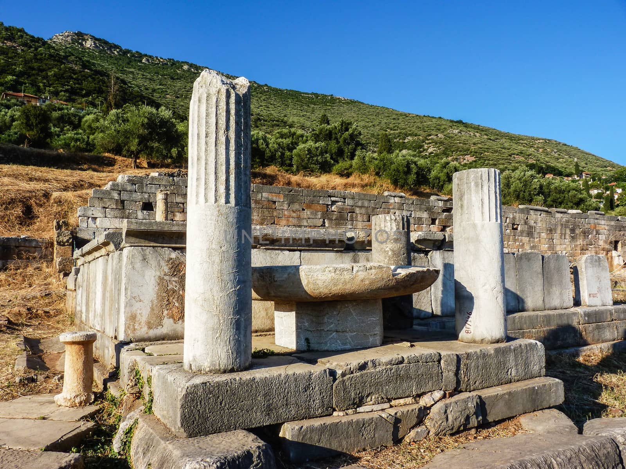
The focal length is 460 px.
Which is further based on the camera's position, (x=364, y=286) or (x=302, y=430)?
(x=364, y=286)

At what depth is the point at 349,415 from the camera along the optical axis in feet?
10.5

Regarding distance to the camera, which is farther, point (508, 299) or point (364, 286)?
point (508, 299)

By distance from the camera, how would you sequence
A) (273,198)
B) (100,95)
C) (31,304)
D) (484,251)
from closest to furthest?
(484,251) < (31,304) < (273,198) < (100,95)

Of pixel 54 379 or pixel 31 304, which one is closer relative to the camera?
pixel 54 379

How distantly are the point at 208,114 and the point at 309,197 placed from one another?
11513 mm

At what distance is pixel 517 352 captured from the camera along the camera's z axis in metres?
4.17

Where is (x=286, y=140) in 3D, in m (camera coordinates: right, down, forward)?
(-1.60, -5.67, 27.94)

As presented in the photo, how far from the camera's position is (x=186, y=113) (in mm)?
37250

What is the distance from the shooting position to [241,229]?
10.2ft

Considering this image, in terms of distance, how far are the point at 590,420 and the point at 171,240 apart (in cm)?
433

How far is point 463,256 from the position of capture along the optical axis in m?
4.48

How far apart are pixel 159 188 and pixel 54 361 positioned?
24.0 ft

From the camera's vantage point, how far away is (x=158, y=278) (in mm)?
4438

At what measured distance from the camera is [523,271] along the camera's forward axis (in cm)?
705

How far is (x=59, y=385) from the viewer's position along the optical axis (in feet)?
15.5

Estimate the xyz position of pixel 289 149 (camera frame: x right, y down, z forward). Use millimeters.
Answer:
(-1416, -5177, 28062)

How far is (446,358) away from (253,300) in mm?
2195

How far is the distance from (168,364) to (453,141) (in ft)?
155

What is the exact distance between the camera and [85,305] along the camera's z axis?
21.9 feet

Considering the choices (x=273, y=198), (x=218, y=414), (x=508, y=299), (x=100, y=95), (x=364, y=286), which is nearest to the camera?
(x=218, y=414)

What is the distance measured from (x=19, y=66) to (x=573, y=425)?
43191 mm

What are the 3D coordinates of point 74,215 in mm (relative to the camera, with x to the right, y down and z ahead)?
(-6907, -539, 13383)
